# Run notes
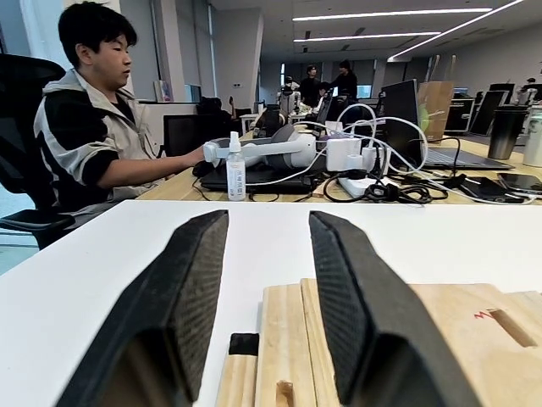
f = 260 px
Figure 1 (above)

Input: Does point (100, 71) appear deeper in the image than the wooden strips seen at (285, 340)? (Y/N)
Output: Y
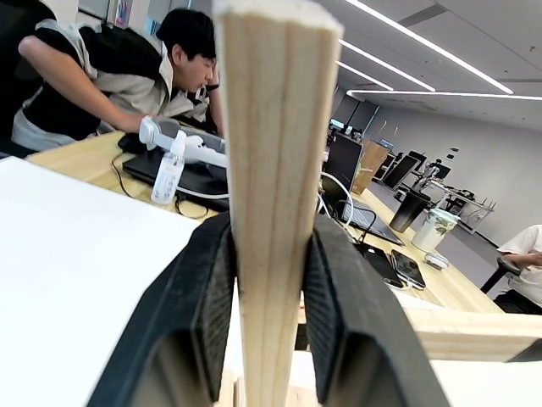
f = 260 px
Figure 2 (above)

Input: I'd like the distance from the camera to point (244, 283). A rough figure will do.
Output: Point (244, 283) sits about 83 millimetres away.
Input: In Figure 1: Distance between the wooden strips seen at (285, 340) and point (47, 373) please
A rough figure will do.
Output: roughly 181 millimetres
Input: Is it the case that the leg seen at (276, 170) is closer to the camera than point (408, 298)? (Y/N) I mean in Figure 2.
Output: Y
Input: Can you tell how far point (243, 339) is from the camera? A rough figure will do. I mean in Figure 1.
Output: Its depth is about 206 millimetres.
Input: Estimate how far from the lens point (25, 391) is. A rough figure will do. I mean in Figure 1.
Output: Close to 177 millimetres.
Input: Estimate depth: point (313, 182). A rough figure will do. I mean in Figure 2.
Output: It's roughly 66 millimetres from the lens.
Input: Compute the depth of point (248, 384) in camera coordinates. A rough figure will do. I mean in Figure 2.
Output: The depth is 114 millimetres.
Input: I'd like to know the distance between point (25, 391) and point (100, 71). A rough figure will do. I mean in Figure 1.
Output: Roughly 967 millimetres.
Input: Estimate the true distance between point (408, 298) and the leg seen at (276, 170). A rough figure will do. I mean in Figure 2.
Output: approx 599 millimetres
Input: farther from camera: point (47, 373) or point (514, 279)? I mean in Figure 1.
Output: Point (514, 279) sits farther back.
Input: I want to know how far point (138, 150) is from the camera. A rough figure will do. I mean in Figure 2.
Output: Estimated at 627 millimetres.
